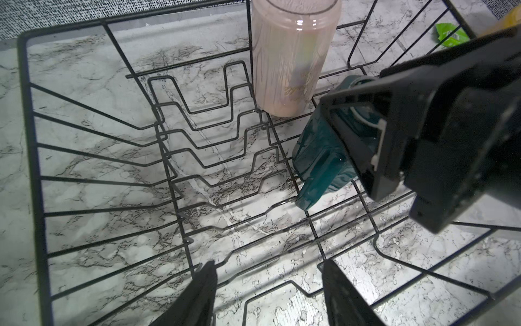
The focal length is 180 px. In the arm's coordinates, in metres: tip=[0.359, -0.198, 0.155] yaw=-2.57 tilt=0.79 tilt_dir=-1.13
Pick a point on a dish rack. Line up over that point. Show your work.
Dish rack: pixel (266, 125)
Going straight down, the gripper lands at: (251, 246)
Gap right in the picture ≈ 0.018 m
Gap up in the picture ≈ 0.157 m
Picture right, in the arm's axes = (cos(yaw), sin(yaw)) = (cos(-2.57), sin(-2.57)) = (-0.841, -0.541)
Picture up, in the arm's axes = (-sin(yaw), cos(yaw)) = (0.541, -0.841)
Move = gap right · picture right + gap up · picture up = 0.018 · (-0.841, -0.541) + 0.157 · (0.541, -0.841) = (0.070, -0.142) m
Target = tip + move = (0.359, -0.198) + (0.070, -0.142) = (0.429, -0.340) m
Length of the move = √(0.070² + (-0.142)²) = 0.158 m
Already lined up (within 0.02 m)? 0.158 ≥ 0.02, so no
